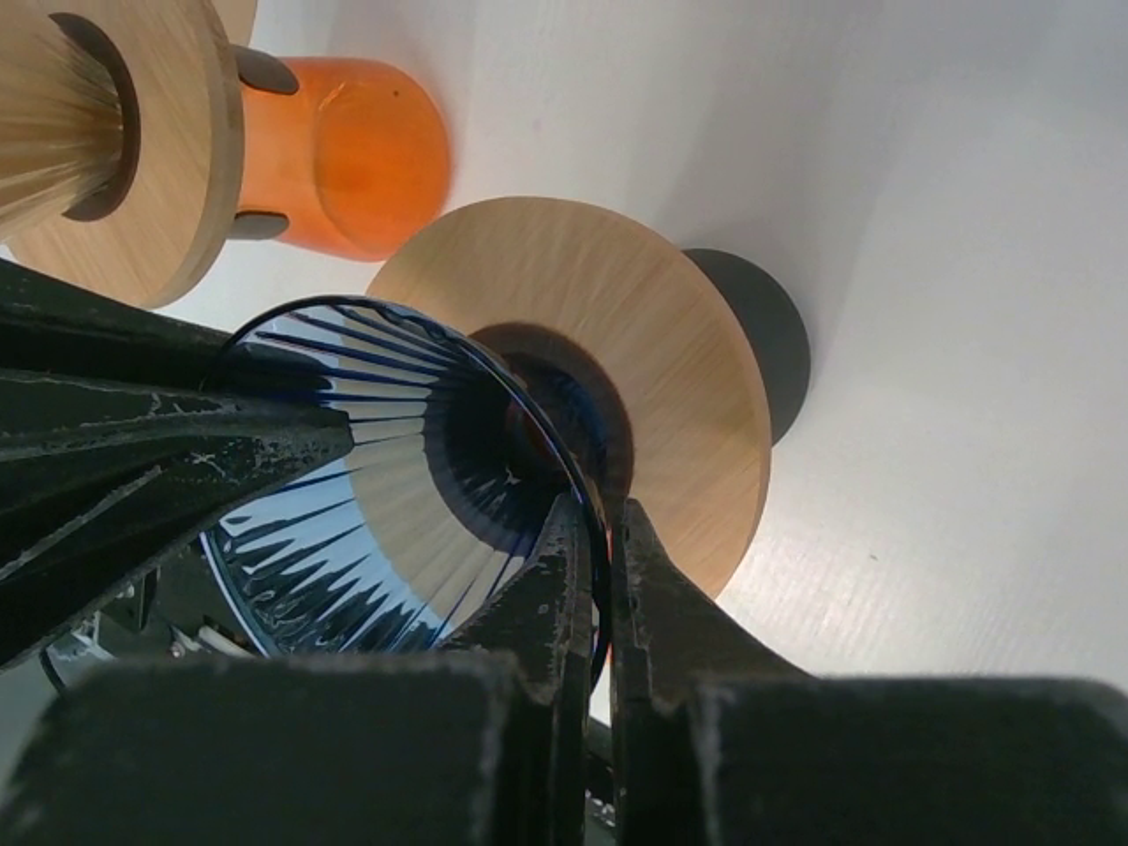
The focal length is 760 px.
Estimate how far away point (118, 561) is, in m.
0.144
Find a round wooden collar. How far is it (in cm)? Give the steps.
Location: (541, 263)
Endpoints: (454, 210), (765, 486)
Apparent span = sqrt((765 - 454)**2 + (486 - 210)**2) = 416 px
Physical span ~ 10.0 cm
Depth = focal length * physical span / apparent span = 760 * 10.0 / 416 = 18.3 cm
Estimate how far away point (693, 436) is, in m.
0.173
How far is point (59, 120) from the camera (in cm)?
20.2
